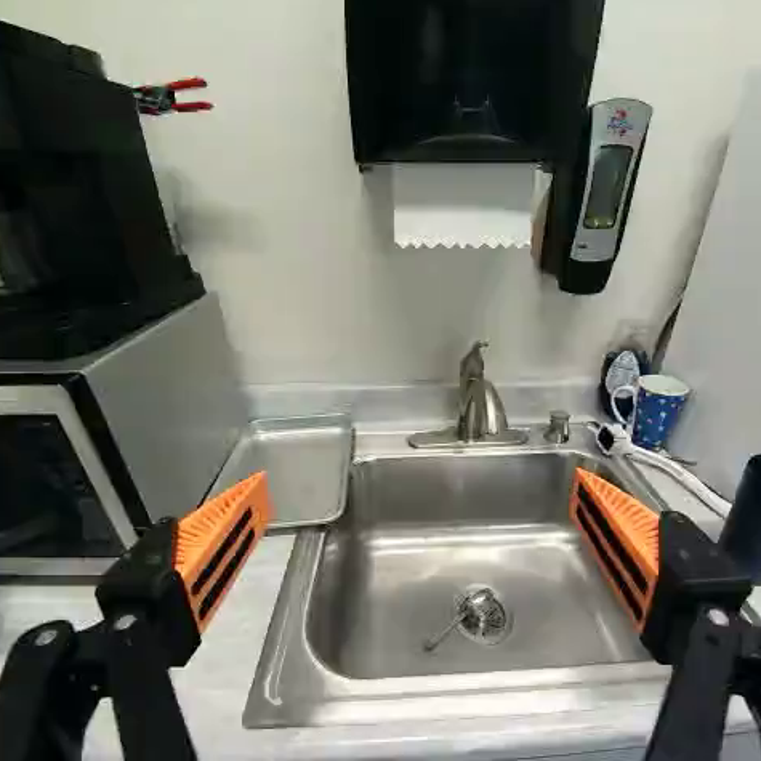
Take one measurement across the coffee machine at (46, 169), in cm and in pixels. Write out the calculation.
Real size ≈ 33.0 cm
Endpoints: (46, 37), (46, 358)
Apparent size = 358 - 37 = 321 px
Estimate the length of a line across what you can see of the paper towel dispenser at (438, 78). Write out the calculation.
Real size ≈ 28.6 cm
Endpoints: (348, 78), (590, 78)
Apparent size = 590 - 348 = 242 px
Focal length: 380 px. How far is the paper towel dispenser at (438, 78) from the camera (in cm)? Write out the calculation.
Distance = focal length * real size / apparent size = 380 * 28.6 / 242 = 44.9 cm
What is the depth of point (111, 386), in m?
0.43
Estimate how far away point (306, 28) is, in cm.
57.0
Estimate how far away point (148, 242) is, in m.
0.52
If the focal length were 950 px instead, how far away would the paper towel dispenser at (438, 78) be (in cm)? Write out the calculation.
Distance = focal length * real size / apparent size = 950 * 28.6 / 242 = 112.3 cm
